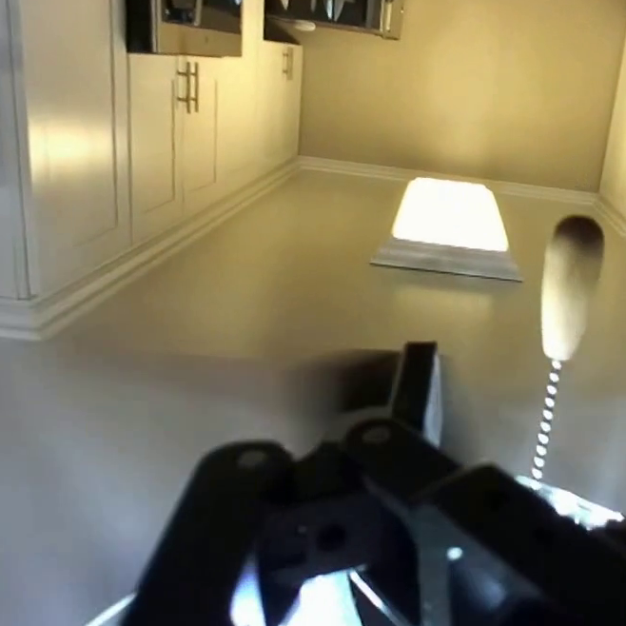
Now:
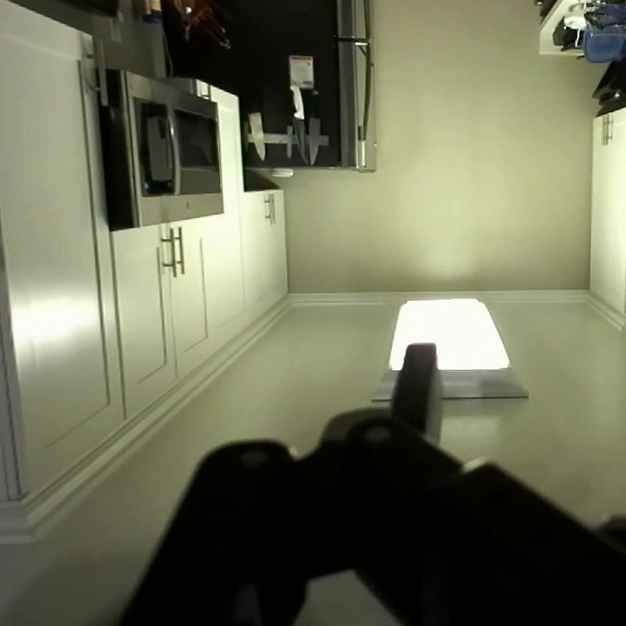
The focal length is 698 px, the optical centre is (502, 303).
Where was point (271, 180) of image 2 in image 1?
[292, 33]
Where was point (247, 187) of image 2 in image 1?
[267, 36]
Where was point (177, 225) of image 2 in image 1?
[194, 60]
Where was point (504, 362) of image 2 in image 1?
[504, 246]
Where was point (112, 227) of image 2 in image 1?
[130, 48]
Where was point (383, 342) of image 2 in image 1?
[388, 215]
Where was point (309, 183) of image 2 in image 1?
[330, 42]
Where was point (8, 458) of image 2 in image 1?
[19, 258]
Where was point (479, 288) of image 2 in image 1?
[489, 177]
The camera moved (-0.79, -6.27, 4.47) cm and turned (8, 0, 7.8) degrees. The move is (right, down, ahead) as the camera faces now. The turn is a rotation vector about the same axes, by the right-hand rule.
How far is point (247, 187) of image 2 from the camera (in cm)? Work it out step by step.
In image 1: (267, 36)
Lens distortion: small
Without the rotation = (267, 36) rotated by (-8, 0, -7.8) degrees = (250, 175)
Disparity in y = 175 - 187 = -12 px
Pixels from centre = 175 - 303 = -128 px
Depth = (focal length * move down - pixels from centre * move ahead) / disparity = (698 * (-6.27) - (-128) * 4.47) / (-12) = (-4376.46 - (-572.16)) / (-12) = -3804.3 / (-12) = 317.0 cm
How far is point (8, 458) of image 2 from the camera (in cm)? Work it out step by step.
In image 1: (19, 258)
Lens distortion: small
Without the rotation = (19, 258) rotated by (-8, 0, -7.8) degrees = (20, 422)
Disparity in y = 422 - 458 = -36 px
Pixels from centre = 422 - 303 = 119 px
Depth = (focal length * move down - pixels from centre * move ahead) / disparity = (698 * (-6.27) - 119 * 4.47) / (-36) = (-4376.46 - 531.93) / (-36) = -4908.39 / (-36) = 136.3 cm
